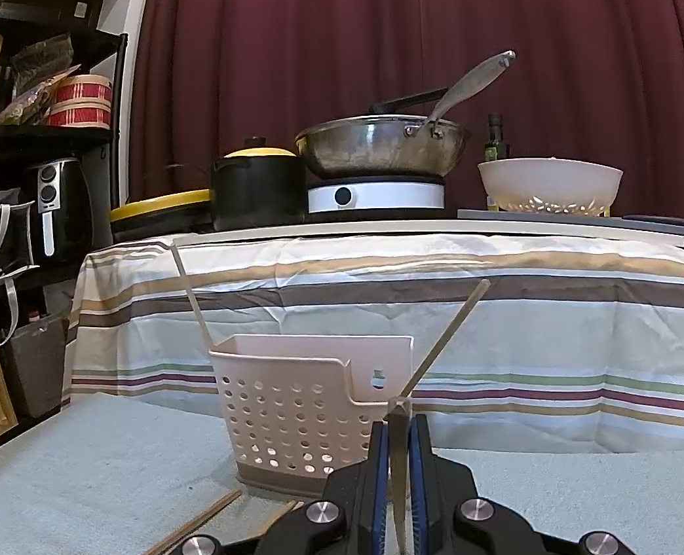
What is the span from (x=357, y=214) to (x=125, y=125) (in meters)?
1.008

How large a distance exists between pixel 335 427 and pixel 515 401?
266 millimetres

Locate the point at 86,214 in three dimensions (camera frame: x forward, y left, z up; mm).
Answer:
(1019, 771, 214)

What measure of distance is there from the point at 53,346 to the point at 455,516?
1.122 metres

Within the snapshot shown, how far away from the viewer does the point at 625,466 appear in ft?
1.017

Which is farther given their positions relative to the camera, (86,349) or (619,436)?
(86,349)

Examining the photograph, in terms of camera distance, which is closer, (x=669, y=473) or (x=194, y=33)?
(x=669, y=473)

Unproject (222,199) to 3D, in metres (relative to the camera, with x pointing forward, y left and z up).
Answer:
(0.814, 0.254, 0.167)

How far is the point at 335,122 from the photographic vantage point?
0.623 m

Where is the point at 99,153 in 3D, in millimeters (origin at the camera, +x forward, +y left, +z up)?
(1100, 802, 428)

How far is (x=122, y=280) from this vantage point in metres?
0.748

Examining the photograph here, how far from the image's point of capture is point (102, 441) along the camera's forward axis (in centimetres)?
46.2

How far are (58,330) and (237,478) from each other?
825 mm

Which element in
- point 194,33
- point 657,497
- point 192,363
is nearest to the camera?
point 657,497

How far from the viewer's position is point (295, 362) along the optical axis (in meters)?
0.328

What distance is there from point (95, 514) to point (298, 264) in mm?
419

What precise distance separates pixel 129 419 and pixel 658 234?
2.711ft

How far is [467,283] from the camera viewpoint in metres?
0.469

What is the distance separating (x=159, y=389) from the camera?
0.706 m

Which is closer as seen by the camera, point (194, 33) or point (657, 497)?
point (657, 497)

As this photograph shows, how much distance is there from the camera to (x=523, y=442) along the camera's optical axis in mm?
460

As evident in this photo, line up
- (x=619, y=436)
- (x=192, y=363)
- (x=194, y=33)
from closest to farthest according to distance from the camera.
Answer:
1. (x=619, y=436)
2. (x=192, y=363)
3. (x=194, y=33)

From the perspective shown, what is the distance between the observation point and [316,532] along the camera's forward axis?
64 millimetres
